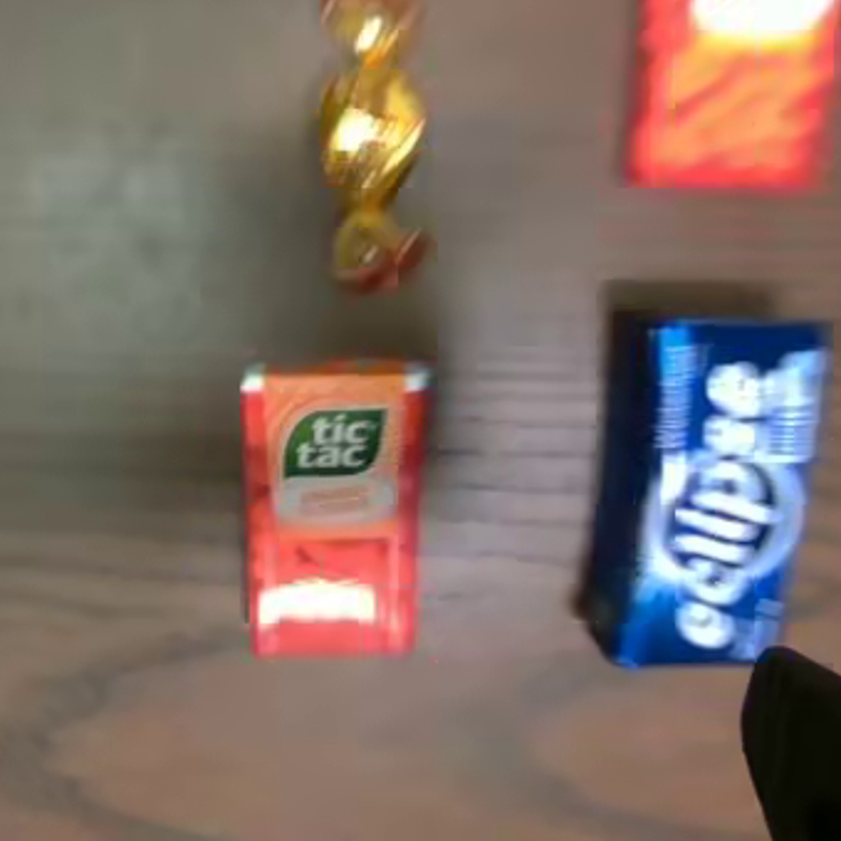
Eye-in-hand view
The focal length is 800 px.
If I wanted my jaws lined up with the blue pack near (713, 382), how far would I slide sideways, in centimetres? Answer: That's 6.8cm to the right.
From the fingertips, how far forward (along the gripper axis) is the blue pack near (713, 382), in centimetres? Answer: It's 7.6cm.
The gold candy near (372, 110) within 6.7cm of the fingers' ends? Answer: No.
How far should the fingers shift up or down, in the wrist frame, to be in line with the blue pack near (713, 382), in centimetres? Answer: 0.8cm up.
